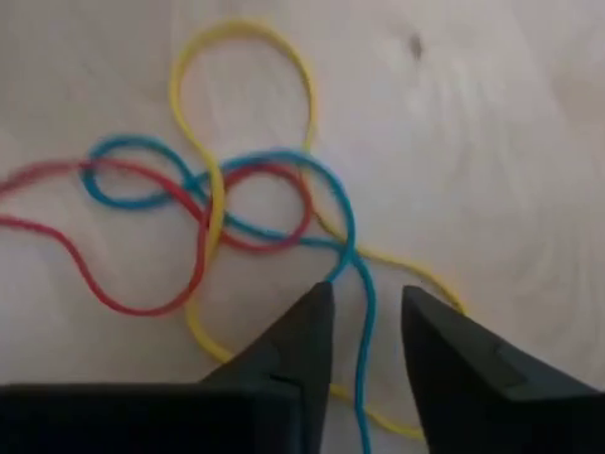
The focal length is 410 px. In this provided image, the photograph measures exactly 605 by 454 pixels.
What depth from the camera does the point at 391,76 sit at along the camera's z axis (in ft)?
0.413

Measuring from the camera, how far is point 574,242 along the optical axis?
0.125 meters

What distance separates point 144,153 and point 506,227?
0.364ft

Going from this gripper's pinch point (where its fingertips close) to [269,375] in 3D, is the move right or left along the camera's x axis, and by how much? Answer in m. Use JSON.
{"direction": "left", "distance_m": 0.023}

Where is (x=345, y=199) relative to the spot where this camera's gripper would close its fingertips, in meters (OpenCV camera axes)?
(-0.005, -0.028, 0.013)

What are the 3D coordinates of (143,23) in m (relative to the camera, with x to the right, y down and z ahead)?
(-0.046, -0.060, 0.123)

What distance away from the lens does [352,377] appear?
11.8 centimetres

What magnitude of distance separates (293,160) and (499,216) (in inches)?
2.62

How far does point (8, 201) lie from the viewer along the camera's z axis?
4.62 inches

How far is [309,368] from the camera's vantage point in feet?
0.207

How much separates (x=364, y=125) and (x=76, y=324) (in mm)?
100

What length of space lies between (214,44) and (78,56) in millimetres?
38

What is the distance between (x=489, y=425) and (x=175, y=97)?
11.3 centimetres

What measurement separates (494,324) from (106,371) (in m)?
0.113

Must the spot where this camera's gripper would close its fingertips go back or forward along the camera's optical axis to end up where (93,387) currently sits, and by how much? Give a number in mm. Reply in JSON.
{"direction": "back", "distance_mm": 72}

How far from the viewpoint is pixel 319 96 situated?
4.89 inches

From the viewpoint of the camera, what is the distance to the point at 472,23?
12.9 cm

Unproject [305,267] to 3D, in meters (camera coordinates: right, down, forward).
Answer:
(0.001, 0.012, 0.120)

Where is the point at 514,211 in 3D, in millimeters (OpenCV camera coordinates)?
(67, -5, 125)

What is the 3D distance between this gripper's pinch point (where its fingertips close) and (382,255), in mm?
18

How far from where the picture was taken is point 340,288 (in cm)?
12.0

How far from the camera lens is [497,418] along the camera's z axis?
0.056 metres
